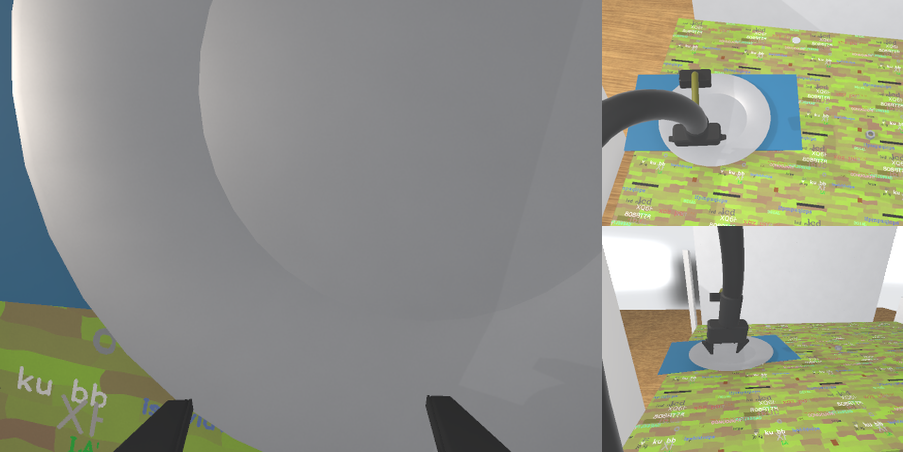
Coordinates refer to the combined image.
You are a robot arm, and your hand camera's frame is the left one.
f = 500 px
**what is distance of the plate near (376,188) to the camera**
16.3 cm.

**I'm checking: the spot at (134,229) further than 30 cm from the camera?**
No.

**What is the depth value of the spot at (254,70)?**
16.2 cm.

